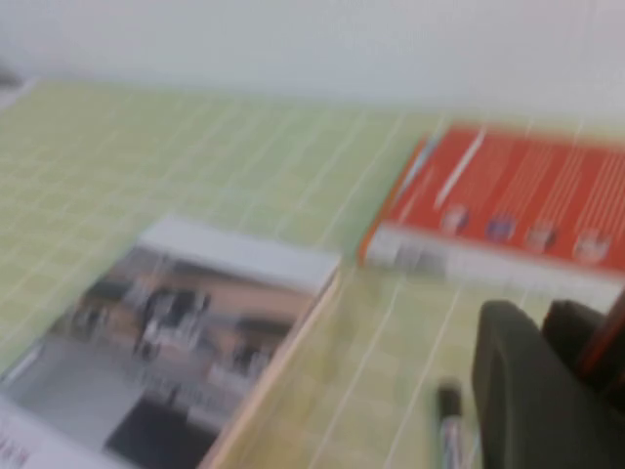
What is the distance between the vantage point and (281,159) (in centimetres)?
68.3

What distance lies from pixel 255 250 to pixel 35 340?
201 millimetres

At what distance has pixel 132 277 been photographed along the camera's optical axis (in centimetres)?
54.3

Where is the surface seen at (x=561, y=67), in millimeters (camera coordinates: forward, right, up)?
(577, 248, 168)

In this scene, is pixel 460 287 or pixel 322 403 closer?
pixel 322 403

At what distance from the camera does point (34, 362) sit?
0.487 m

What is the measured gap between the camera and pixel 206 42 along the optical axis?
0.789m

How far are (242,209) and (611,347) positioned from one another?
1.793 ft

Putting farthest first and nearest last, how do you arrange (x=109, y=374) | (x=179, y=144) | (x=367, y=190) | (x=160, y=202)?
(x=179, y=144), (x=160, y=202), (x=367, y=190), (x=109, y=374)

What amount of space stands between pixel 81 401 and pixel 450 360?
0.909 feet

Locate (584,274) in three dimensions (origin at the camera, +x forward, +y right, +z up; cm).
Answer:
(43.2, 20.3, -2.4)

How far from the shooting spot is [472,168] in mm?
547

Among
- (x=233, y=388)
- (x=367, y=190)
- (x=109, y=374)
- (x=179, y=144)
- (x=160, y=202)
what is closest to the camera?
(x=233, y=388)

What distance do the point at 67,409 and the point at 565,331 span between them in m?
0.418

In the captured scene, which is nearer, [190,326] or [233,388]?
[233,388]

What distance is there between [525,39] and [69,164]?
57.1 cm

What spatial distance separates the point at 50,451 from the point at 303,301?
8.31 inches

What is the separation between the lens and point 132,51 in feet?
2.884

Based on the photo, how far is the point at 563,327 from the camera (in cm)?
11.1

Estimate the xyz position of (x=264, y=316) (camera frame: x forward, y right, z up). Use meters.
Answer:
(0.469, -0.032, -0.060)

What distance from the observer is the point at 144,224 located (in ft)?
2.121

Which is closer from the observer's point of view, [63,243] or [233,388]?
[233,388]

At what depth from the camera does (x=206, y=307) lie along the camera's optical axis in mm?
493
